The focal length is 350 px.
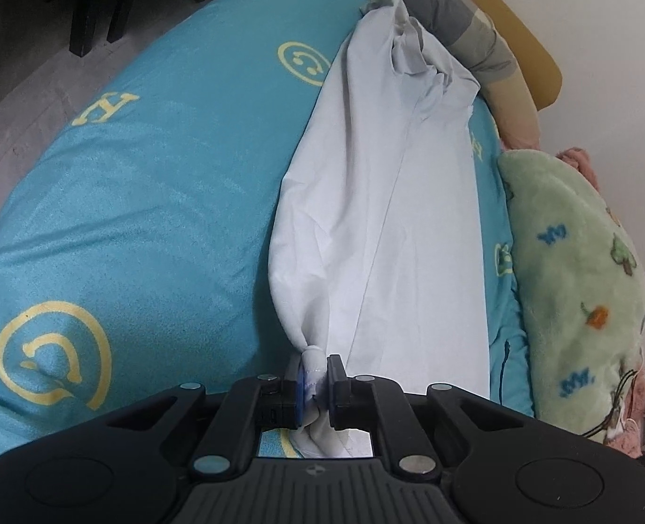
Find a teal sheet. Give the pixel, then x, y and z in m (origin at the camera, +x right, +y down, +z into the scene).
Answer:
(147, 195), at (-0.116, -0.046, 0.211)

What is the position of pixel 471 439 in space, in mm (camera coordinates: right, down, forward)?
(33, 38, 64)

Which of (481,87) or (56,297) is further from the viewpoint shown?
(481,87)

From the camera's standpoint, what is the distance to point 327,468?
0.059 meters

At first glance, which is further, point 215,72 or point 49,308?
point 215,72

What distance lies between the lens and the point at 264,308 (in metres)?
0.235

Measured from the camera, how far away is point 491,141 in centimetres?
60.6

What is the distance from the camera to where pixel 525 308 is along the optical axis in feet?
1.625

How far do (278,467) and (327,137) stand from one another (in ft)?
0.962

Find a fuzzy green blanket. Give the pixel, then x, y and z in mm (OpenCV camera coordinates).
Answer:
[576, 290], at (392, 39, 435)

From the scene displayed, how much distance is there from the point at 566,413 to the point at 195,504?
1.874 feet

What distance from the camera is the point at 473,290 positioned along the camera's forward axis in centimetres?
37.9

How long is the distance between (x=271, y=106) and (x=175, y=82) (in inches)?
3.56

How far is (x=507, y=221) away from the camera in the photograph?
1.757 feet

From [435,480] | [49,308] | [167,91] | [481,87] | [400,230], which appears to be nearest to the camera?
[435,480]

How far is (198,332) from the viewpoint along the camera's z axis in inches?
8.02

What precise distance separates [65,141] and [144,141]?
0.067 metres

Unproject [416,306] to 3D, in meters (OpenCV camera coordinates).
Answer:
(0.086, 0.040, 0.311)

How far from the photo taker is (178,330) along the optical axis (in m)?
0.197
